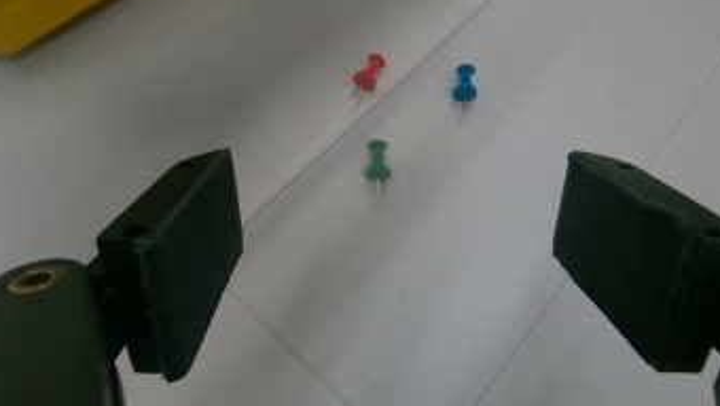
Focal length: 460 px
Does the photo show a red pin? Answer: Yes.
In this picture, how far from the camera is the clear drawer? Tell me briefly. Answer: I can't tell, because I don't see any clear drawer.
